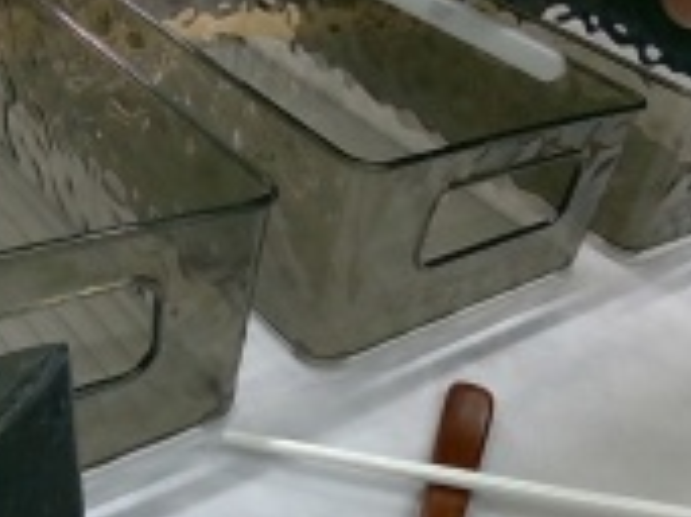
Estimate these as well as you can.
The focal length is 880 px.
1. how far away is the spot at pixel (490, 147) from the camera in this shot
27.7 centimeters.
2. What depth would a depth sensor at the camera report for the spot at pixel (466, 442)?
26.2 centimeters.
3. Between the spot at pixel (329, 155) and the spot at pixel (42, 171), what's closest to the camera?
The spot at pixel (329, 155).
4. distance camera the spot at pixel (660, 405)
30.9 centimeters.
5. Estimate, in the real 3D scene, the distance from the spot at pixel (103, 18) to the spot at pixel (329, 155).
13.1 centimeters.
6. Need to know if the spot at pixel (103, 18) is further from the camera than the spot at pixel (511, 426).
Yes.
